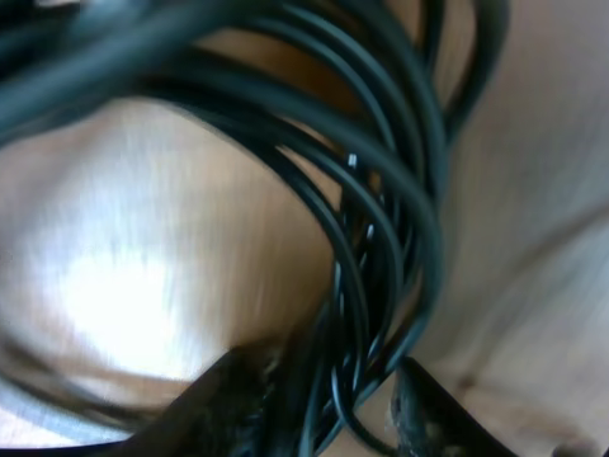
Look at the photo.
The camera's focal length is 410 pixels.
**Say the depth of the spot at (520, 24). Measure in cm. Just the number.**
7.0

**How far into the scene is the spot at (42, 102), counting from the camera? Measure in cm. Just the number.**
6.7

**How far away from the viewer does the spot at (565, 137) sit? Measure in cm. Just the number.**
7.9

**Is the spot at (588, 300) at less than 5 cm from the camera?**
No

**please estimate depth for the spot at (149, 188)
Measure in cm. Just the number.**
7.8

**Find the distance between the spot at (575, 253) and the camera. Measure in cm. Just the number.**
9.0

